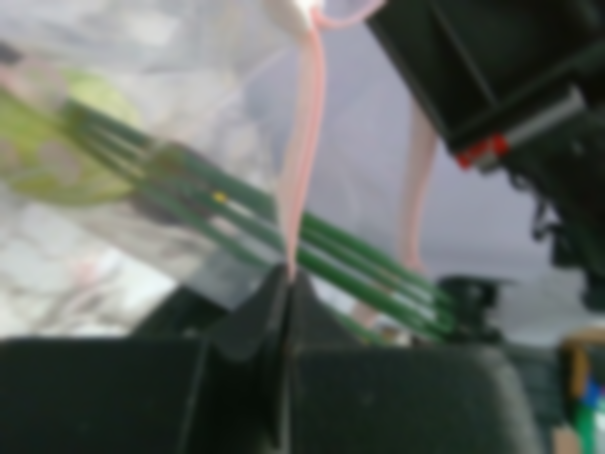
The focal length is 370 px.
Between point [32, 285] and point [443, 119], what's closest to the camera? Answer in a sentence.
In this photo, of point [32, 285] and point [443, 119], the one closer to the camera is point [443, 119].
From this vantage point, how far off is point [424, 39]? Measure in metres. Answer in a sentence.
In camera coordinates, point [424, 39] has a depth of 0.15 meters.
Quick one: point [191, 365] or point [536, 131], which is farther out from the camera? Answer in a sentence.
Of the two, point [536, 131] and point [191, 365], the farther is point [536, 131].
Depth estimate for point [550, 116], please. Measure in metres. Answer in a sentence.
The photo places point [550, 116] at a depth of 0.14 meters.
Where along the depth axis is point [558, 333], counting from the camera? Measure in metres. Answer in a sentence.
The camera is separated from point [558, 333] by 0.38 meters.
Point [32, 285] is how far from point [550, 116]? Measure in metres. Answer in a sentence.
The direct distance between point [550, 116] and point [32, 285] works out to 0.47 meters.
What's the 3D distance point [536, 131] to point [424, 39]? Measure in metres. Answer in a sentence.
Taking depth into account, point [536, 131] and point [424, 39] are 0.06 meters apart.
